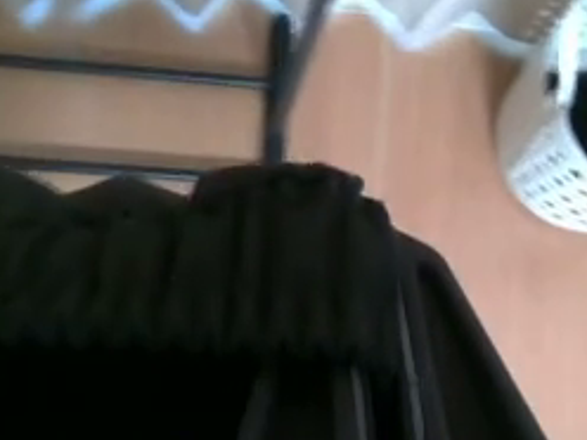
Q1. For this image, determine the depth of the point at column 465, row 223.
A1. The camera is 52.6in from the point at column 465, row 223.

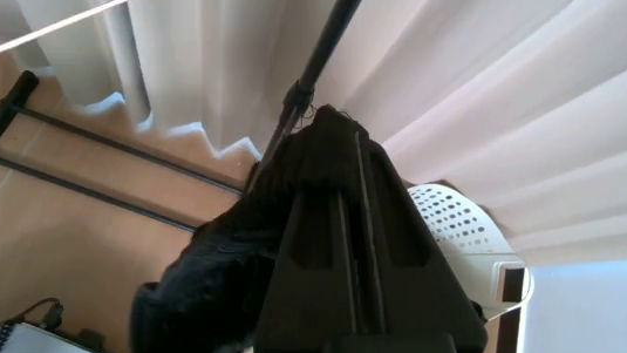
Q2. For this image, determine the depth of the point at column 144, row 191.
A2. The camera is 47.3in from the point at column 144, row 191.

